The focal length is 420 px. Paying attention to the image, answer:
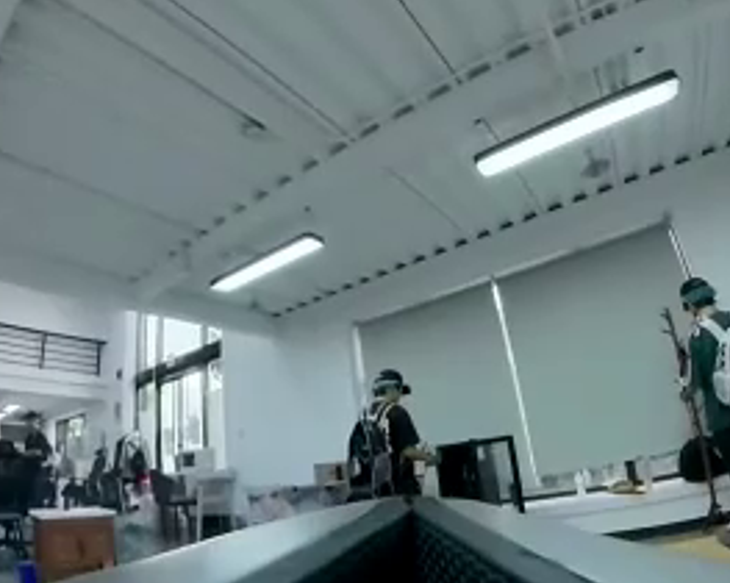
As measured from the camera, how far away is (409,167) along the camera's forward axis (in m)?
2.782

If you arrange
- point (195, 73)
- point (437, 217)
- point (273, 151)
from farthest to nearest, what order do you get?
point (437, 217), point (273, 151), point (195, 73)

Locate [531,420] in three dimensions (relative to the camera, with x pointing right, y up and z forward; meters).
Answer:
(1.509, -1.190, 3.563)

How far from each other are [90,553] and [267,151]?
10.365ft

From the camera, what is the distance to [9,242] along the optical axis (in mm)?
2897

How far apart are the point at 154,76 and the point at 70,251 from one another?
208.4cm

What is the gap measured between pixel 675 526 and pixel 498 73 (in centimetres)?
334.1

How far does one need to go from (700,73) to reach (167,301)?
4.786 m

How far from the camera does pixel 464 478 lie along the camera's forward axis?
3.092m

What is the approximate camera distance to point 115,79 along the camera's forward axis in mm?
1801

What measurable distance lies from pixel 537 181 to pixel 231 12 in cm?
244.8

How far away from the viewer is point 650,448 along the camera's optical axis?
292.7 cm

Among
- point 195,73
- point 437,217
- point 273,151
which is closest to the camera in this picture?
point 195,73

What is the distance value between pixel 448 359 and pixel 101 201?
10.782 feet

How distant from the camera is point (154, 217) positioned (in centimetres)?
295.5

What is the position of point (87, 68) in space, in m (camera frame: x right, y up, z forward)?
(-1.348, 1.065, 1.707)

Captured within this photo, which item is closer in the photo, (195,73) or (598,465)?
(195,73)

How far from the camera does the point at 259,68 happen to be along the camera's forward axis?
1.898 m

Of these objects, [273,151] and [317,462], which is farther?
[317,462]

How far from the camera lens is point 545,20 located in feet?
5.370

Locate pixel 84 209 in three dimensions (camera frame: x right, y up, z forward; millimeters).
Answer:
(-2011, 581, 2720)

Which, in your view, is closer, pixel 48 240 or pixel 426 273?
pixel 48 240

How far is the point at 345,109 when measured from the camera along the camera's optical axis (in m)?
2.225
